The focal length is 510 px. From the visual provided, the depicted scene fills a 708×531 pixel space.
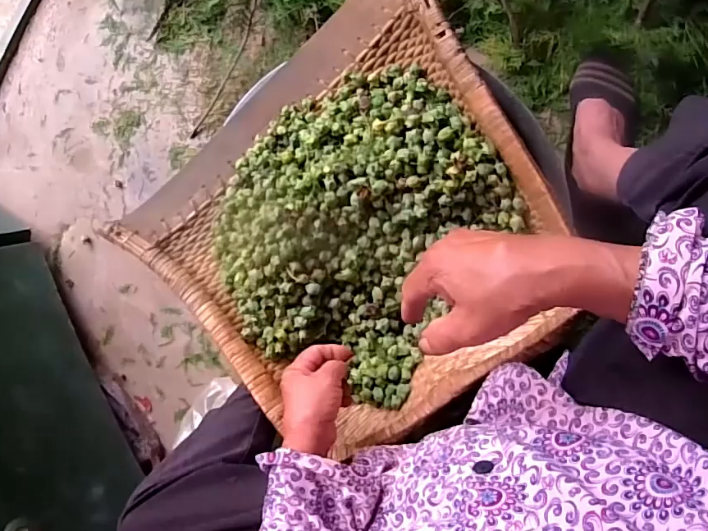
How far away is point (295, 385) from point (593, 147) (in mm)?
428

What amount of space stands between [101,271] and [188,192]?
0.430m

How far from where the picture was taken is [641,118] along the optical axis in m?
0.575

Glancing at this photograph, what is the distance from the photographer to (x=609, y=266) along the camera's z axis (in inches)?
9.77

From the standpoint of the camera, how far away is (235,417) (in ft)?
1.942

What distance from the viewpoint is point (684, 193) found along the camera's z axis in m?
0.301

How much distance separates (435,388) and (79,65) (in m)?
0.931

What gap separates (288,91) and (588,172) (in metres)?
0.372

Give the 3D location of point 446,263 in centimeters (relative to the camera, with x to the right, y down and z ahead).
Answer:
(5.7, -0.2, 30.8)

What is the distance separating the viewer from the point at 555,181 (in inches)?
19.70

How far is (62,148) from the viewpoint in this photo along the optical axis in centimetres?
94.1

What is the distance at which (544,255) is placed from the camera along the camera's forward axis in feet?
0.874

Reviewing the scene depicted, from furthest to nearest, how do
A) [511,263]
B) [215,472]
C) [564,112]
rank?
[564,112], [215,472], [511,263]

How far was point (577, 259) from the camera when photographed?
25.6 centimetres

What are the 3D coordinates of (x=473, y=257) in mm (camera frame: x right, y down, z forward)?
(70, -6, 294)

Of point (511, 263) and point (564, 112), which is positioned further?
point (564, 112)

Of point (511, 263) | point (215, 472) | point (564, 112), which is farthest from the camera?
point (564, 112)

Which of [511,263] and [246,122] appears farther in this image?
[246,122]

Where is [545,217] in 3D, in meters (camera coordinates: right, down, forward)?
(0.179, -0.049, 0.447)

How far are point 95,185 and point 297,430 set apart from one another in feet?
2.414

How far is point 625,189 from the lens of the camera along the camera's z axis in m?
0.439

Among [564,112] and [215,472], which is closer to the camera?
[215,472]

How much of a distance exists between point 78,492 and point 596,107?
1.050 metres
